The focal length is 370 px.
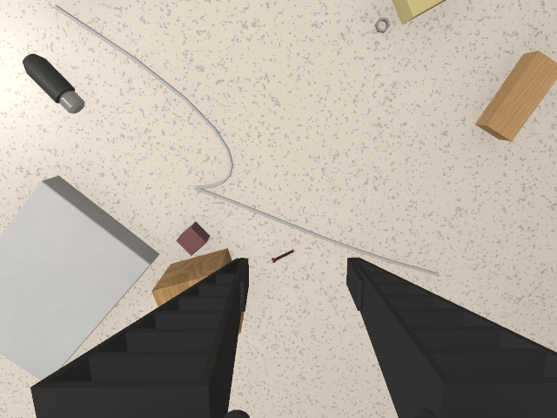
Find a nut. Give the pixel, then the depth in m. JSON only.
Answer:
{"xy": [386, 24], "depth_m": 0.286}

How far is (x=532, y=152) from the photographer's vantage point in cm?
31.4

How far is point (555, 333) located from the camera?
0.361m

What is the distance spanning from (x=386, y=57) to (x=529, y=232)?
0.667 feet

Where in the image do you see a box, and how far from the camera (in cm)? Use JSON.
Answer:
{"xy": [62, 275], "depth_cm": 31.8}

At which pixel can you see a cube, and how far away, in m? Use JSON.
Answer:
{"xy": [193, 239], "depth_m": 0.316}

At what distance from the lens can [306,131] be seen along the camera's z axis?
31.0 cm

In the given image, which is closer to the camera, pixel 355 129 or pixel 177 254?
pixel 355 129

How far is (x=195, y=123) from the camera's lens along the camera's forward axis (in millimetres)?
309

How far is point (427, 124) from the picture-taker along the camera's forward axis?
30.8 cm

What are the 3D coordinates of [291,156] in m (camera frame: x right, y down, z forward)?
(0.011, -0.045, 0.316)

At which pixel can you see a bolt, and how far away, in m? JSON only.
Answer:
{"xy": [282, 256], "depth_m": 0.336}

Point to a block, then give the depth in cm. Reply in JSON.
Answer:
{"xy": [519, 96], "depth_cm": 28.5}

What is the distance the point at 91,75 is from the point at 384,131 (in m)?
0.245

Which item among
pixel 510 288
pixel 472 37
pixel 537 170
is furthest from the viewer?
pixel 510 288

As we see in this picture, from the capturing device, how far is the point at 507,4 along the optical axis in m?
0.284

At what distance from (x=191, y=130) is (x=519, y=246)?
312mm

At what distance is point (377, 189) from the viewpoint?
0.323 metres

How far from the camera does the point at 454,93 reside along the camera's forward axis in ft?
0.990

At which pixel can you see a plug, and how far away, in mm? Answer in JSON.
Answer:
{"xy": [52, 83], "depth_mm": 283}

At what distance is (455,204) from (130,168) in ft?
0.940

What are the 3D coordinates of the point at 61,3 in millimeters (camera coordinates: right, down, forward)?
(-168, -159, 285)
